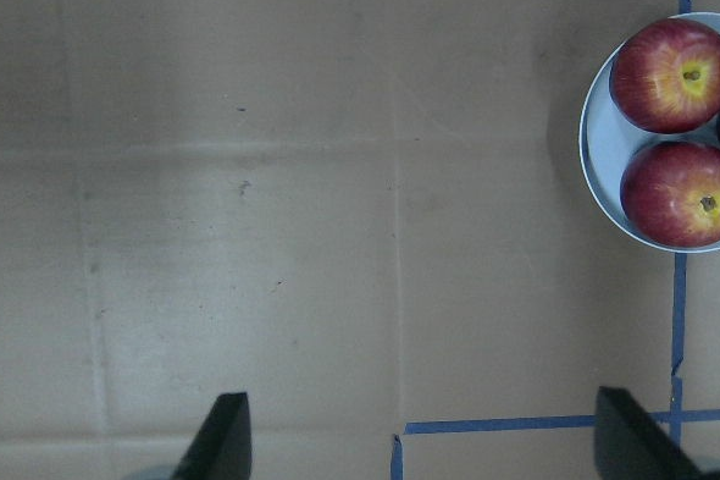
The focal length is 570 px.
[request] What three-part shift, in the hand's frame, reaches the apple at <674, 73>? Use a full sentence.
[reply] The fingertips will meet the apple at <674, 73> after a gripper-frame move of 17.9 cm right, 11.8 cm up and 22.1 cm forward.
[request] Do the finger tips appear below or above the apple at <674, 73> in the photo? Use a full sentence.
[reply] The finger tips appear below the apple at <674, 73> in the photo.
